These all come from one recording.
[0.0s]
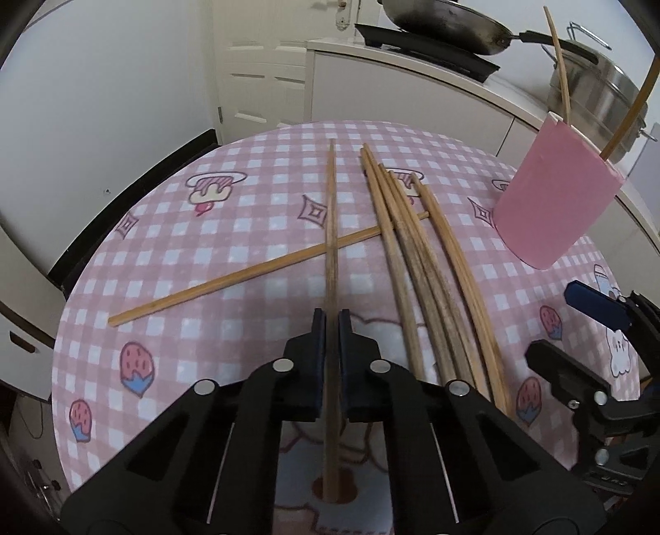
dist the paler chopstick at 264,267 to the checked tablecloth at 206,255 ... 40 mm
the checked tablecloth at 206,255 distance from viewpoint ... 146 mm
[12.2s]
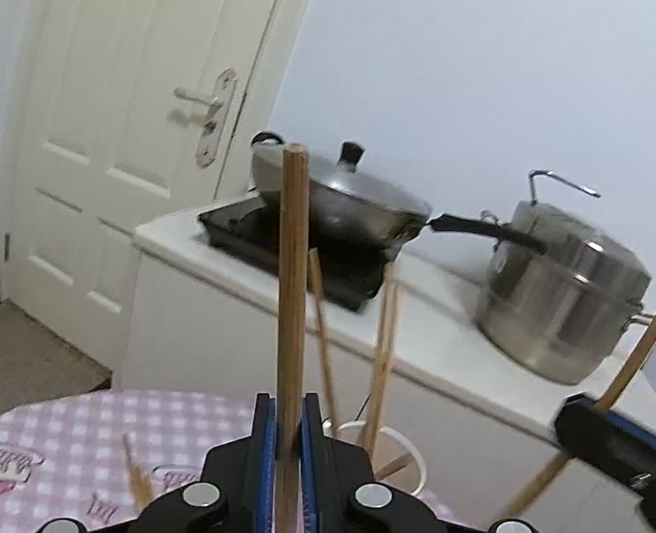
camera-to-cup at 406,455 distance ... 334 mm
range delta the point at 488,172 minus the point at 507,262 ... 234 mm
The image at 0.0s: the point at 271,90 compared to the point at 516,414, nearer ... The point at 516,414
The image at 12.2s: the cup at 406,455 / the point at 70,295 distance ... 1374 mm
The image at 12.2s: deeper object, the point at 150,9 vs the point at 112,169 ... The point at 112,169
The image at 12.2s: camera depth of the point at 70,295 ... 1351 mm
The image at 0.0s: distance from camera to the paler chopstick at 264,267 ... 142 mm
